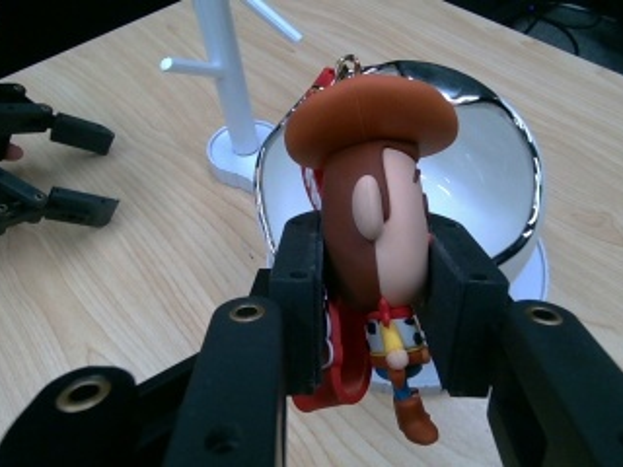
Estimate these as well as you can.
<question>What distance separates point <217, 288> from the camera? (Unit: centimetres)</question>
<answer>26.9 cm</answer>
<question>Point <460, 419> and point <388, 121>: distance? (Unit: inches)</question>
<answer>7.1 in</answer>
